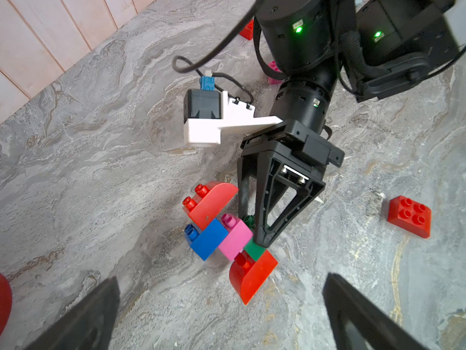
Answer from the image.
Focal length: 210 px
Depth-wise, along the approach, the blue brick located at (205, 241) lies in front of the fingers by 7 centimetres.
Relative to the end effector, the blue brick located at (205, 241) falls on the left.
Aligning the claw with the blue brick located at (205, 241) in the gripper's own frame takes 1 centimetre left and 4 centimetres down.
